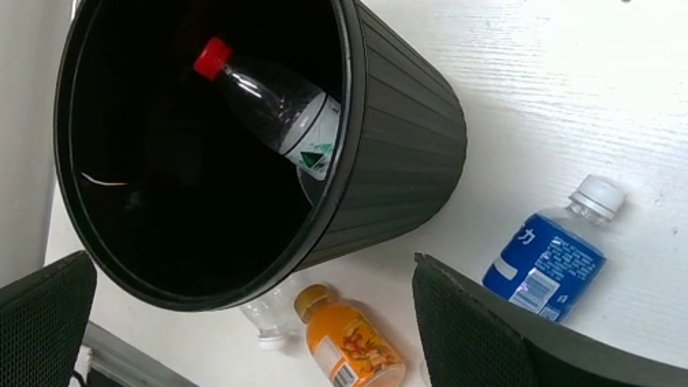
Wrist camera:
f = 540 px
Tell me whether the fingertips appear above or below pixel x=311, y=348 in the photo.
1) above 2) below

1

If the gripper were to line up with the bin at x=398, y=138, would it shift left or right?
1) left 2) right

2

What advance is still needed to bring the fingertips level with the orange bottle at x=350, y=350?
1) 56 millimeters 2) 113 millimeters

2

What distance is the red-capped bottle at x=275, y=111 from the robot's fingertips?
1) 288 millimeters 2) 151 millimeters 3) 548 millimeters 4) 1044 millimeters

1

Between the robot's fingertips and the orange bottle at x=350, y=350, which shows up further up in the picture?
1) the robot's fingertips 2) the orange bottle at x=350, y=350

1

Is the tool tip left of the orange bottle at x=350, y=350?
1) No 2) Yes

2

